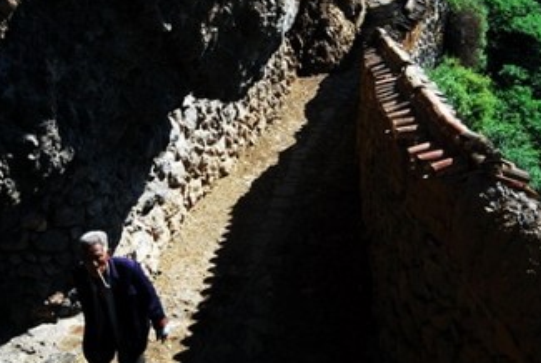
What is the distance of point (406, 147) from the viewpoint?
5.72 m

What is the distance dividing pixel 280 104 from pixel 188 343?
27.5ft

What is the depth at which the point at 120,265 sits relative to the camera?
4.95 meters

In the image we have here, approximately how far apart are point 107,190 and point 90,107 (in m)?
0.92

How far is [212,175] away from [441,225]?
5.90 metres

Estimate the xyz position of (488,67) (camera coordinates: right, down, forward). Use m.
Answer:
(6.24, -3.28, 20.41)

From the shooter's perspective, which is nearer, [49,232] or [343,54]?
[49,232]

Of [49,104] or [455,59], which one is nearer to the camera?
[49,104]

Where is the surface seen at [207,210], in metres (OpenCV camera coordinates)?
(-0.86, 0.39, 9.59)

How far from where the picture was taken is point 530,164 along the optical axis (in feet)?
33.9

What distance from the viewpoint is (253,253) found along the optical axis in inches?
325

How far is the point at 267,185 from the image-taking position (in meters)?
10.5

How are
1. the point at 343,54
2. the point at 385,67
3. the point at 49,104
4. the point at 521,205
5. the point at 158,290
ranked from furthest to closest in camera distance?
1. the point at 343,54
2. the point at 385,67
3. the point at 158,290
4. the point at 49,104
5. the point at 521,205

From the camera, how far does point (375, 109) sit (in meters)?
8.20

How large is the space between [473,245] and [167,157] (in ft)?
16.8

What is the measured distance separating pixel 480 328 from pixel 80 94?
391 centimetres

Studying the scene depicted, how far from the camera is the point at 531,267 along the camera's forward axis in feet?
12.1

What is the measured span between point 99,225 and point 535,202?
13.5ft

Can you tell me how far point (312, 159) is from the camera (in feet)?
37.9

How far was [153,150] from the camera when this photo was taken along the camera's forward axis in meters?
7.86

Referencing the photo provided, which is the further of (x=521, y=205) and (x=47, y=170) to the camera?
(x=47, y=170)

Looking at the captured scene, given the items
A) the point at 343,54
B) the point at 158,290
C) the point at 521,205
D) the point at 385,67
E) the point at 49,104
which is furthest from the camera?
the point at 343,54

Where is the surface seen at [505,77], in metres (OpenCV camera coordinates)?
(6.41, -2.85, 19.47)
